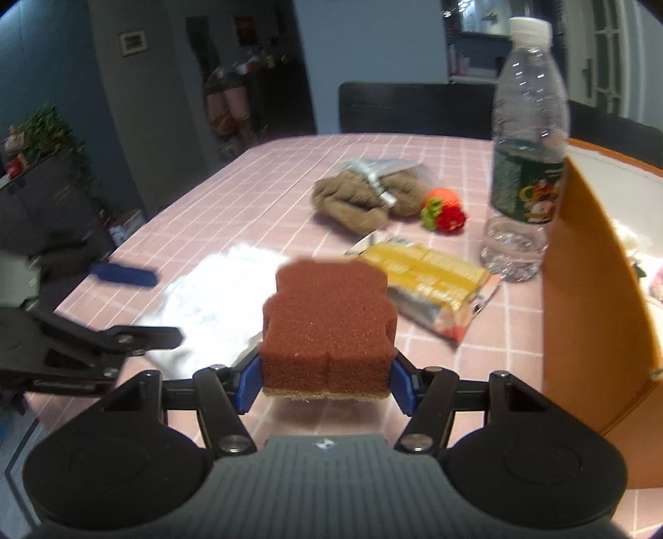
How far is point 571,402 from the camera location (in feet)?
0.38

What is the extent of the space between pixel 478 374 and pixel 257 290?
178mm

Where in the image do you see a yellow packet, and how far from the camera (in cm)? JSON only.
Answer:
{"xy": [431, 282], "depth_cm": 22.8}

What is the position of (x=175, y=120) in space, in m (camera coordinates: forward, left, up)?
(2.161, 1.303, 1.355)

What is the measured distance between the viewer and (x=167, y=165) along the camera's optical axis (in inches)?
87.31

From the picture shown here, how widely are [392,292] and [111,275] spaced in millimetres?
210

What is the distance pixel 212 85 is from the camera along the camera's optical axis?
241.4 centimetres

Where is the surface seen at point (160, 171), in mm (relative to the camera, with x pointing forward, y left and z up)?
(2163, 1367, 880)

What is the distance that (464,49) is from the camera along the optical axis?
5.568ft

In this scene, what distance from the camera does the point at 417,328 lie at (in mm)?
231

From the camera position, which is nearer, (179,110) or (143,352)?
(143,352)

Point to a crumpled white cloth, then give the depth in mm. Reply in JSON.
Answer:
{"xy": [211, 299], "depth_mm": 231}

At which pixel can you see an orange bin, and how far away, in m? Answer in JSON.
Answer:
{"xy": [593, 290], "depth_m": 0.123}

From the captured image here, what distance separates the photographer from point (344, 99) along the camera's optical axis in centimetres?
70.8

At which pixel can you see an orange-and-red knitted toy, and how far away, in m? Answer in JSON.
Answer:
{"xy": [446, 212], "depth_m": 0.305}

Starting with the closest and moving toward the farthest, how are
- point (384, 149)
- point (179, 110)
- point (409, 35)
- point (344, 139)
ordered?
1. point (384, 149)
2. point (344, 139)
3. point (409, 35)
4. point (179, 110)

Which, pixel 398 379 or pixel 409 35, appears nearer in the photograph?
pixel 398 379

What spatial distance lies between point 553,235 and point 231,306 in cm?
27.8

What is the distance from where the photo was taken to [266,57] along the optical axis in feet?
9.03

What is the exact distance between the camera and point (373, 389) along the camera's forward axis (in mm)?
125

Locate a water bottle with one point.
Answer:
(526, 154)

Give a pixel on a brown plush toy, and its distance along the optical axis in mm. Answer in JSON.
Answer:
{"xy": [361, 199], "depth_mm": 329}

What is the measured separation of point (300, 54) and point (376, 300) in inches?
160.06
